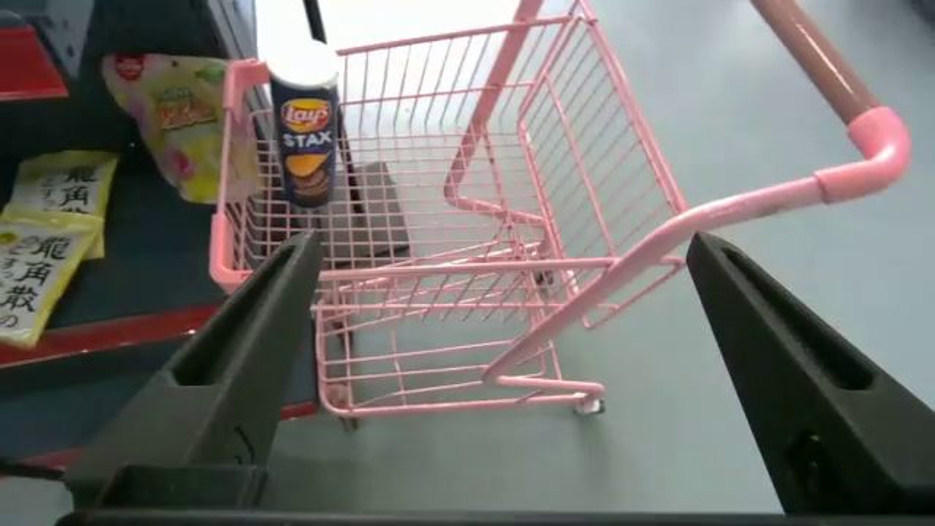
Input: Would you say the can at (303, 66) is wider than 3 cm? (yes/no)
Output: yes
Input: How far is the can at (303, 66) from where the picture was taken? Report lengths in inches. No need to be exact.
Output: 18 in.
